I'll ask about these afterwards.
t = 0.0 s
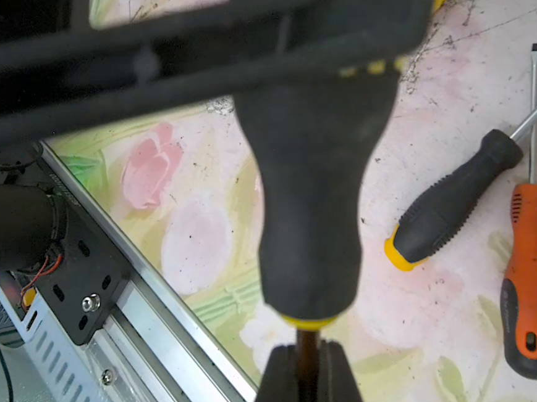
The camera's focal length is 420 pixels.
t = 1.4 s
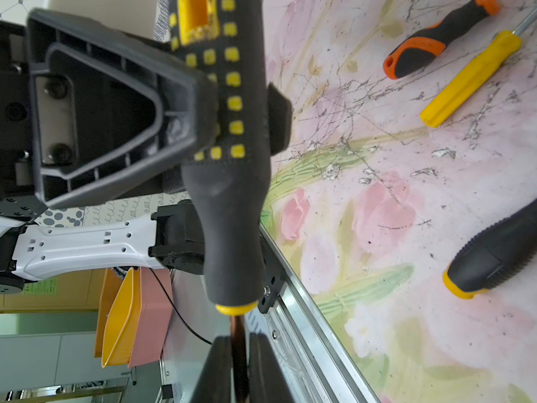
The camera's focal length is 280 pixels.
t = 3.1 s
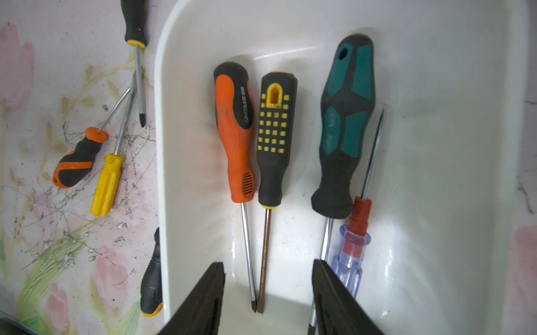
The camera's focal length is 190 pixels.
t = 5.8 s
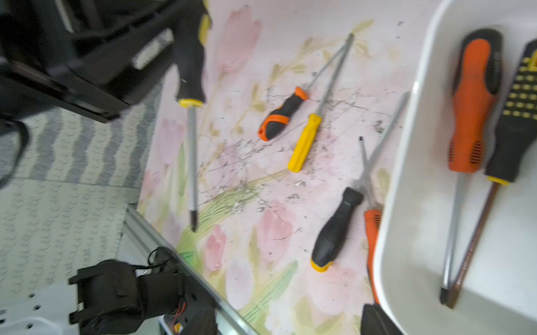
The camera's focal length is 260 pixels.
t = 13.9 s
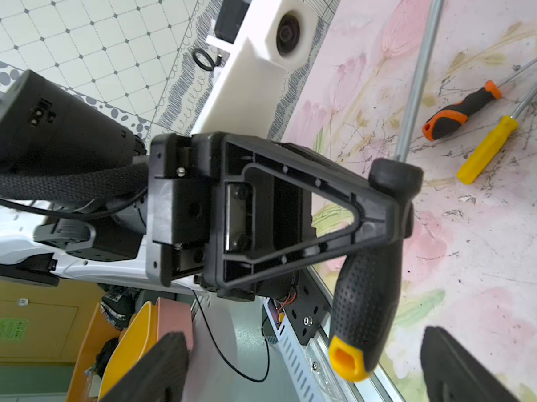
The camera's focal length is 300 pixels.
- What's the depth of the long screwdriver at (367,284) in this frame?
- 116 mm
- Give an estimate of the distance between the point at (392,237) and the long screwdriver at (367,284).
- 21 mm
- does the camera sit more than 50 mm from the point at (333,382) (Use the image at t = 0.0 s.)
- Yes
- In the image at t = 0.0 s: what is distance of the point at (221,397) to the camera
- 299 mm
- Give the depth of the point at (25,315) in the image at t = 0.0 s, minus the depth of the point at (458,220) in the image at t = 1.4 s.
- 161 mm
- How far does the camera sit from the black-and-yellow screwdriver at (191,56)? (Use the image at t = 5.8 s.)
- 160 mm
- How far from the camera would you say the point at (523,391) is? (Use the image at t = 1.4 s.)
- 190 mm
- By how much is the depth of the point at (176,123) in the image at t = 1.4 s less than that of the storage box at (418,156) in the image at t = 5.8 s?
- 120 mm
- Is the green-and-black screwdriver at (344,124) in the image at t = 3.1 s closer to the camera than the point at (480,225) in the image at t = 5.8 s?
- Yes
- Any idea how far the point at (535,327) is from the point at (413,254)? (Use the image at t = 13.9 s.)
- 118 mm
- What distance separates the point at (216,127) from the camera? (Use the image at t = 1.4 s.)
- 71 mm
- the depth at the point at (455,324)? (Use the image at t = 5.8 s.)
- 177 mm
